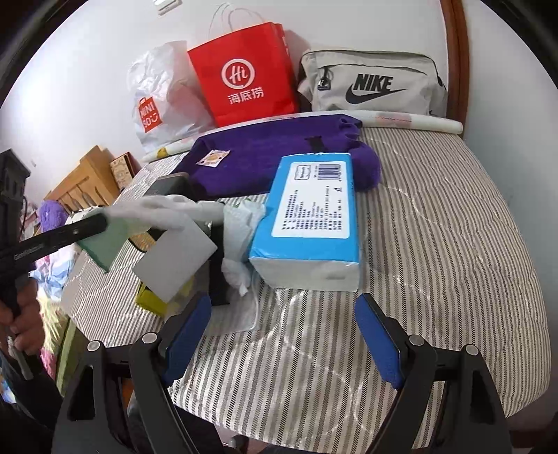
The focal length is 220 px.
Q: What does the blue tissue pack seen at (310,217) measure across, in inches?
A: 3.4 in
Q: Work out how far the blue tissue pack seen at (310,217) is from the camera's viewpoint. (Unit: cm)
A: 18.3 cm
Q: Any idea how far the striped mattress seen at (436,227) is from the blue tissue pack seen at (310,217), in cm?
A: 16.8 cm
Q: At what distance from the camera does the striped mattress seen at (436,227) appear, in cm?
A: 21.6 cm
